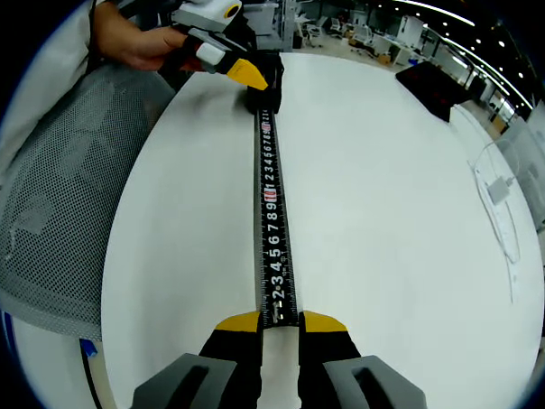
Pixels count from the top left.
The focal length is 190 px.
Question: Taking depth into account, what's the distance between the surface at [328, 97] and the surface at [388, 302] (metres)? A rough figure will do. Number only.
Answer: 0.30

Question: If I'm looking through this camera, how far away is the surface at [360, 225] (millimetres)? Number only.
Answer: 157

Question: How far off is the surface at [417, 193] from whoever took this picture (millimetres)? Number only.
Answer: 176

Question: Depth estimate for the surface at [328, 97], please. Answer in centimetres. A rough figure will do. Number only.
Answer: 27

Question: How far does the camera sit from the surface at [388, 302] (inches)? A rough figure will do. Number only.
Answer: 5

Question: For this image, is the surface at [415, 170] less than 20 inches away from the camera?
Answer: Yes

